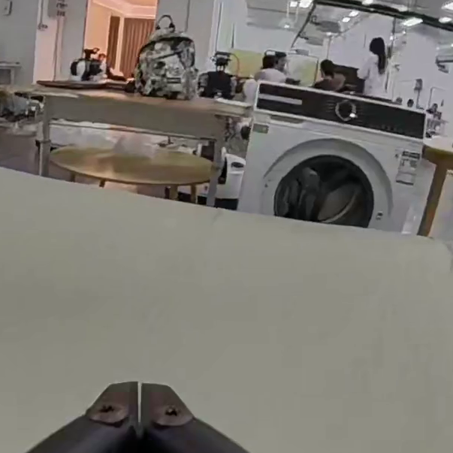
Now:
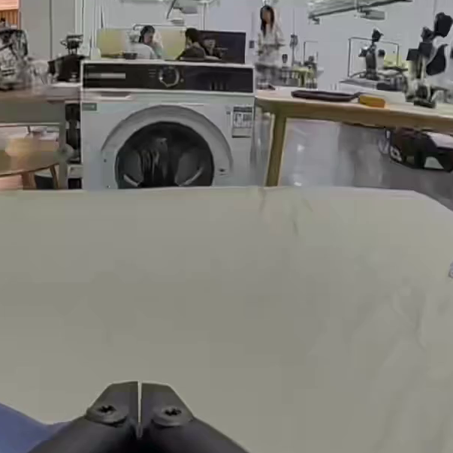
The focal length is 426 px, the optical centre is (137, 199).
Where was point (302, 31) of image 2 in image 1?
[428, 76]
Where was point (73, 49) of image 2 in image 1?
[220, 67]
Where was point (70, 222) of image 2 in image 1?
[273, 250]
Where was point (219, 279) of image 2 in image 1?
[440, 333]
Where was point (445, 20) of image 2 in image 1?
out of view
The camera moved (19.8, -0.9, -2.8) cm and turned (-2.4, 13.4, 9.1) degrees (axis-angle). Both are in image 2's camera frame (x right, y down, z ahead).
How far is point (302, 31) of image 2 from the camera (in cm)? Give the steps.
Match in image 1: (428, 76)
Lens distortion: too large to triangulate
Depth by eye ≈ 695.7 cm
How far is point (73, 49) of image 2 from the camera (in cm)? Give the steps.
Match in image 1: (220, 67)
Lens distortion: too large to triangulate
Depth by eye ≈ 274.5 cm
